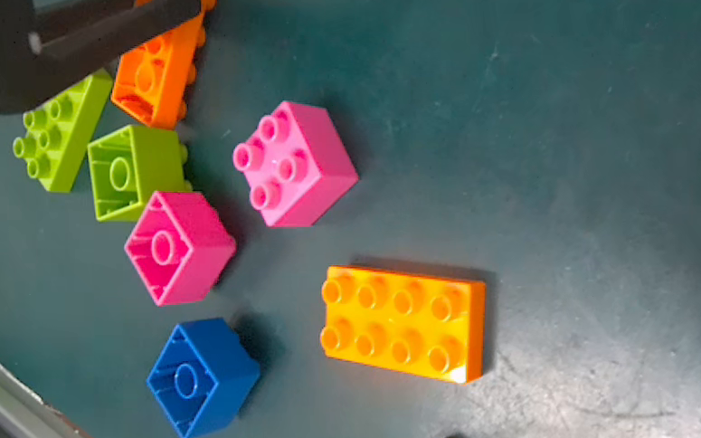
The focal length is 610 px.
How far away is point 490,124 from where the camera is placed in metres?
0.210

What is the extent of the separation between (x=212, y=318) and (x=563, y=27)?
0.186 m

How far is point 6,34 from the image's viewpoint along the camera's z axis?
24.2 centimetres

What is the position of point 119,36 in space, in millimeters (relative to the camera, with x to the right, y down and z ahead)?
(-77, -62, 270)

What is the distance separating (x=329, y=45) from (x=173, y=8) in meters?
0.063

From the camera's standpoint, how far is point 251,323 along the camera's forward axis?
29.2cm

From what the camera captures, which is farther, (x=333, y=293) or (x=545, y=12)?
(x=333, y=293)

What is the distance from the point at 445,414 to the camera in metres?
0.221

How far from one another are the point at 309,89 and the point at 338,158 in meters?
0.037

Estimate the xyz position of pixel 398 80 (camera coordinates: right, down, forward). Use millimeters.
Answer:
(20, -49, 239)

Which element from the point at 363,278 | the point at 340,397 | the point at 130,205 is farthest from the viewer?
the point at 130,205

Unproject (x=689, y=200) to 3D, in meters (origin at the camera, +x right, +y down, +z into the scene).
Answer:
(0.097, -0.006, 0.160)

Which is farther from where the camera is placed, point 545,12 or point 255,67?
point 255,67

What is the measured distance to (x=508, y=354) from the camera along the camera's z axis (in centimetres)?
20.3

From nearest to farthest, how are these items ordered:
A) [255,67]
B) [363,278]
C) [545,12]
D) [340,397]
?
1. [545,12]
2. [363,278]
3. [340,397]
4. [255,67]

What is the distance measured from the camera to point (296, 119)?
0.247 m

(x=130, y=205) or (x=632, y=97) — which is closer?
(x=632, y=97)

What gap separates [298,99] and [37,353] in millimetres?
225

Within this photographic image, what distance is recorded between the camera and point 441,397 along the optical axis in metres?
0.222

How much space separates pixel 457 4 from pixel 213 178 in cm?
14.0

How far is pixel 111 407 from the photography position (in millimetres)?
362

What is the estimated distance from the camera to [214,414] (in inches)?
11.15

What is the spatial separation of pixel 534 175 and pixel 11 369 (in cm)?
34.2
